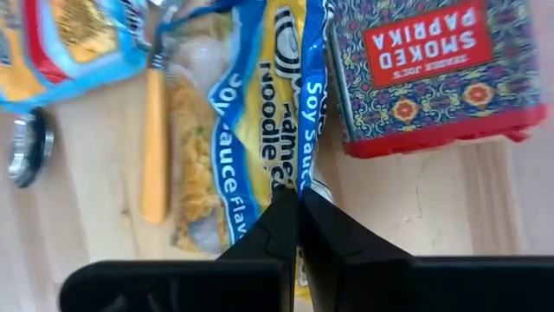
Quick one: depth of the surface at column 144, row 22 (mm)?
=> That's 152 mm.
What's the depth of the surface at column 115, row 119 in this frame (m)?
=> I'd say 0.187 m.
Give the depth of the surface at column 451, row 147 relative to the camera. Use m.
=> Its depth is about 0.133 m.
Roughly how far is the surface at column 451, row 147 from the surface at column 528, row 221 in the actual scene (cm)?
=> Roughly 4.7 cm.
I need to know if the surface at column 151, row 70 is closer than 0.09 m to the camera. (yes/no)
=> no
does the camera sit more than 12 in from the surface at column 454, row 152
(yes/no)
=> no
